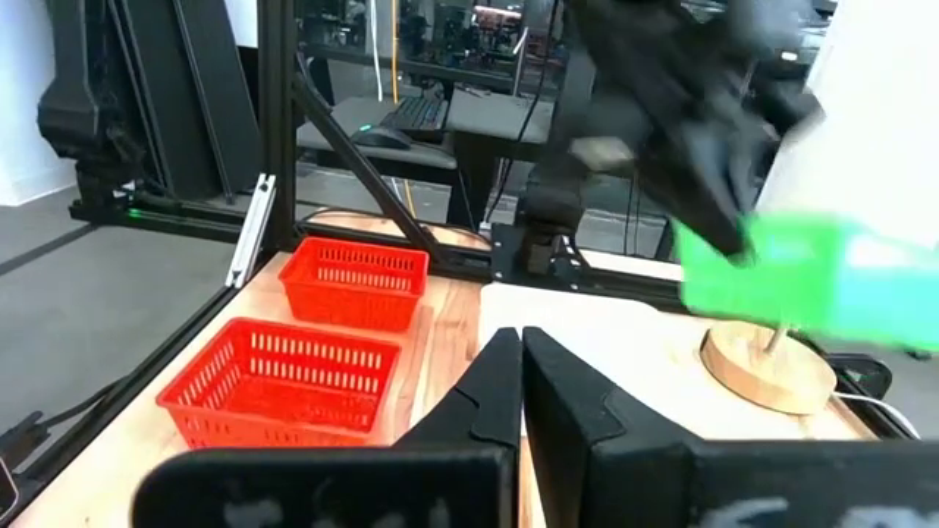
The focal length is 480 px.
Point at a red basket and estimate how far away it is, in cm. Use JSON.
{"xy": [282, 387], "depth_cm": 43.4}
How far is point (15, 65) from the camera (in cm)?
234.4
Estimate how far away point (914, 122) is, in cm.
40.4
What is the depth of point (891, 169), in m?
0.420
